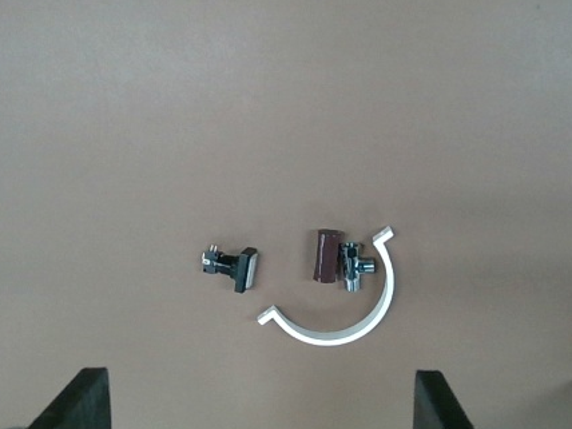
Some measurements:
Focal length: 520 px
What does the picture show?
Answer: A few small hardware parts are scattered on a plain brownish-grey surface, seen from above.
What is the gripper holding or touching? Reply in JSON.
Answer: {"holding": null, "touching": null}
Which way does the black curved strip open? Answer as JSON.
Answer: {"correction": "The curved strip is white, not black.", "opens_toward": "upper left"}
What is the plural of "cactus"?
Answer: The plural is "cacti" or "cactuses".
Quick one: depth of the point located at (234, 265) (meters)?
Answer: The point located at (234, 265) appears at a camera distance of 0.630 m.
